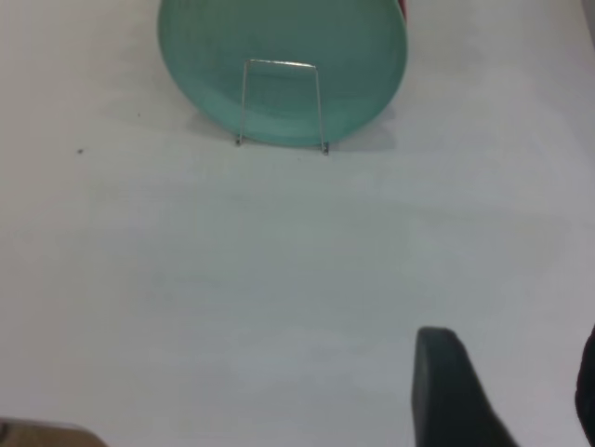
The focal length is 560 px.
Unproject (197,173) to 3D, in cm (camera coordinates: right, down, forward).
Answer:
(-8.7, -5.0, 52.0)

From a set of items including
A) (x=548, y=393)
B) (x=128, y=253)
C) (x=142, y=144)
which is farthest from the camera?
(x=142, y=144)

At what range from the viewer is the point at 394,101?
572 millimetres

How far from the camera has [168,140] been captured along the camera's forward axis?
0.540m

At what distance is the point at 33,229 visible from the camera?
48.6cm

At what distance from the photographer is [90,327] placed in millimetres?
442

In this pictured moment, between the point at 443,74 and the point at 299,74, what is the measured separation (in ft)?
0.554

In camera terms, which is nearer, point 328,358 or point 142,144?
point 328,358

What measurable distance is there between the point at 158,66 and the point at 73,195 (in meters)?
0.171

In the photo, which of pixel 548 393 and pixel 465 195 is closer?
pixel 548 393

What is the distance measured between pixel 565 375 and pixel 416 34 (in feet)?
1.254

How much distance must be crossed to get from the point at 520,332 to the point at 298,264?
183mm

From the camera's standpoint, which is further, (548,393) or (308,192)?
(308,192)

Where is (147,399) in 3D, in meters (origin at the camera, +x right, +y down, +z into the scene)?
(-0.105, 0.125, 0.414)

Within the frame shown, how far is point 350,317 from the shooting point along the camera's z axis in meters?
0.451

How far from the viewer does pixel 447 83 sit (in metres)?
0.586

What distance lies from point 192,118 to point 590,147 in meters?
0.384

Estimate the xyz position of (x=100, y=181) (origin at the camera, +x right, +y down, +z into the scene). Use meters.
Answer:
(-0.173, -0.043, 0.513)

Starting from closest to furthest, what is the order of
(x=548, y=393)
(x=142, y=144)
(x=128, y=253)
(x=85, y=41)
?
1. (x=548, y=393)
2. (x=128, y=253)
3. (x=142, y=144)
4. (x=85, y=41)

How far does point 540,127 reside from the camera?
0.558 metres

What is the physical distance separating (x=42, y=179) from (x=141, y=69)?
15.7cm

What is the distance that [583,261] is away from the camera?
482 mm

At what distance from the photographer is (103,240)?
0.482 m
